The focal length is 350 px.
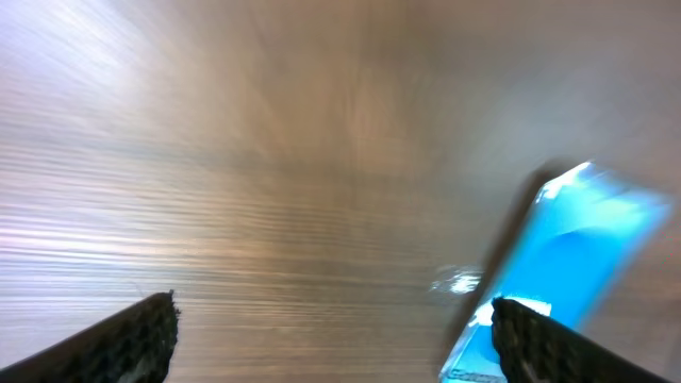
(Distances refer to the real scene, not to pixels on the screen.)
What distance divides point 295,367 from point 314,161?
0.401 ft

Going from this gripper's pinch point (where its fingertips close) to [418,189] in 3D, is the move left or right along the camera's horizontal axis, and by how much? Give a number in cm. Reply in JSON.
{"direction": "right", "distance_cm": 3.8}

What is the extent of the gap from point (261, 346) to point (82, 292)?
3.51 inches

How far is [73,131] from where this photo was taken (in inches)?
5.20

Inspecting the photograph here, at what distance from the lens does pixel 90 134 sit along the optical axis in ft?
0.438

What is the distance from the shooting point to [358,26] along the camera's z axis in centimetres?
13.6

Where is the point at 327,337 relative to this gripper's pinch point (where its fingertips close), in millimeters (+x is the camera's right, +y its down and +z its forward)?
(-7, 47, 97)

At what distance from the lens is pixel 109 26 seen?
0.400ft

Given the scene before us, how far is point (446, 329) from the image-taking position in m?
0.205

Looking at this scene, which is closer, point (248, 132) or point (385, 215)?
point (248, 132)

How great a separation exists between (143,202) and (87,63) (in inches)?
2.23

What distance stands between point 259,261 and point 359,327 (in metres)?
0.070

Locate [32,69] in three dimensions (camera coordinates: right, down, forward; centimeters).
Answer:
(-11.1, -4.4, 12.3)

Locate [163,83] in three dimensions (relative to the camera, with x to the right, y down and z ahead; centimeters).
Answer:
(-6.8, -4.2, 13.2)

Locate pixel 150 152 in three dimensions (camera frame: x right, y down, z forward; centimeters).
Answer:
(-7.8, -1.6, 14.0)

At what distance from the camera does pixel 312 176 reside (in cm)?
15.6

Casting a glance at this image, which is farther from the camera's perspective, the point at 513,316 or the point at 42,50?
the point at 42,50

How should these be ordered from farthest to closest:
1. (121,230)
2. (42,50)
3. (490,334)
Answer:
(490,334), (121,230), (42,50)

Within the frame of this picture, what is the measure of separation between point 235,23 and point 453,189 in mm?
121

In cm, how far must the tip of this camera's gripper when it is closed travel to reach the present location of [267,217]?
7.5

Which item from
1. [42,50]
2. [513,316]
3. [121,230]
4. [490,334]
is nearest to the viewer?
[513,316]

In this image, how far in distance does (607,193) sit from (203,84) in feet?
0.676

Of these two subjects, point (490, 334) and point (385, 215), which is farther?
point (490, 334)

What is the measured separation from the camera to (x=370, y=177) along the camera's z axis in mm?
161

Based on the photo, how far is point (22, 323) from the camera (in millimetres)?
157

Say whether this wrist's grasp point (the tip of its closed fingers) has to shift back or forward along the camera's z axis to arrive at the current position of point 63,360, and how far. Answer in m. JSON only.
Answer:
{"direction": "back", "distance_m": 0.036}

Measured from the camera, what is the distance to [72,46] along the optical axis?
0.122 m
